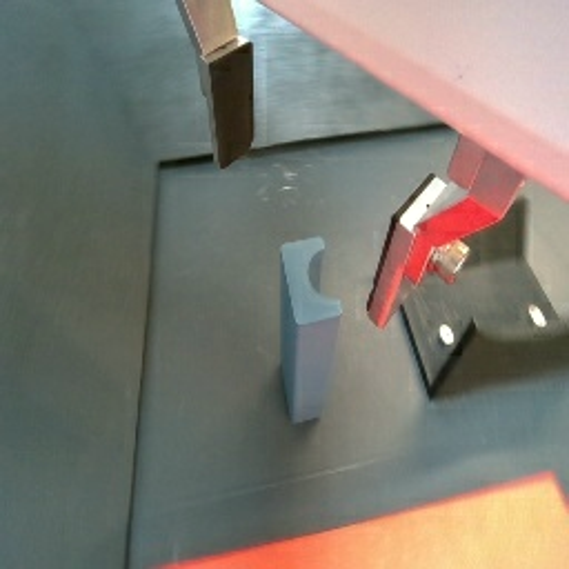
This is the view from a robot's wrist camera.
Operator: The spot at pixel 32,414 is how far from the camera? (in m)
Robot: 0.190 meters
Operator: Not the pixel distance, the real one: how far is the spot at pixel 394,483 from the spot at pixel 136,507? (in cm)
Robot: 16.7 centimeters
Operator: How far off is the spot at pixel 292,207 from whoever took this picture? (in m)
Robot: 0.338 meters
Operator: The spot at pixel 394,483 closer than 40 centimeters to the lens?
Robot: yes
